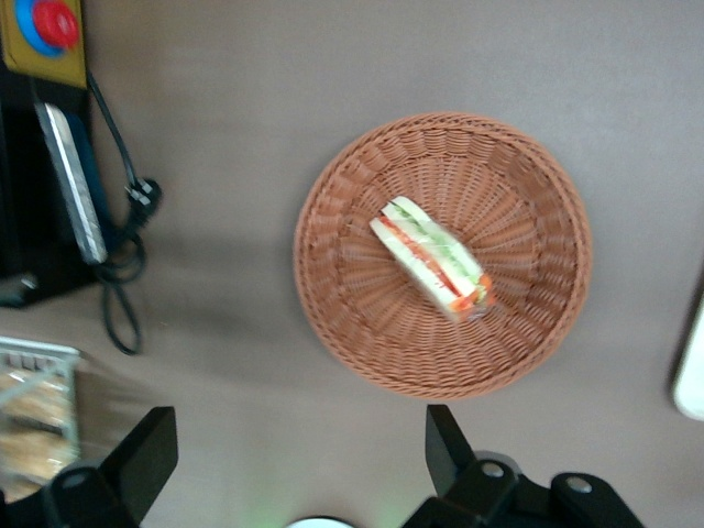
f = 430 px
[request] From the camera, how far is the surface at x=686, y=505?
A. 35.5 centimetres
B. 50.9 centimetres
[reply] B. 50.9 centimetres
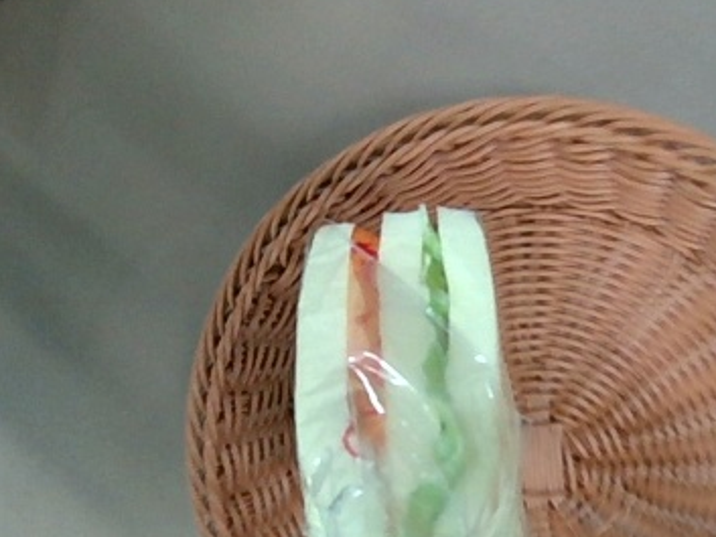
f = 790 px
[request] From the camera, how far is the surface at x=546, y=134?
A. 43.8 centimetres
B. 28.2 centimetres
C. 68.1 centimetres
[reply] B. 28.2 centimetres
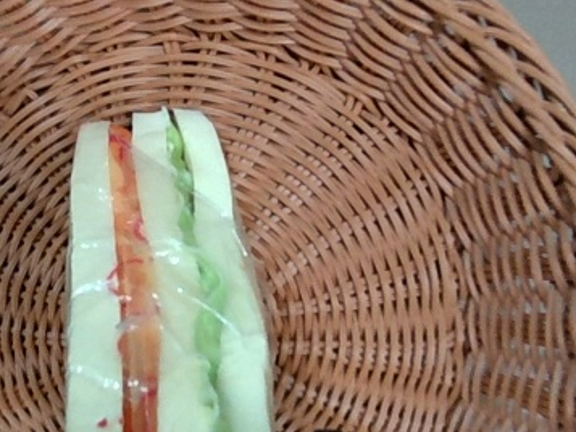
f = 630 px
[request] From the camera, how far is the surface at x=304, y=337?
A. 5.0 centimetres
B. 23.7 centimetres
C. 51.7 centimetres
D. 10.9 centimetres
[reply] B. 23.7 centimetres
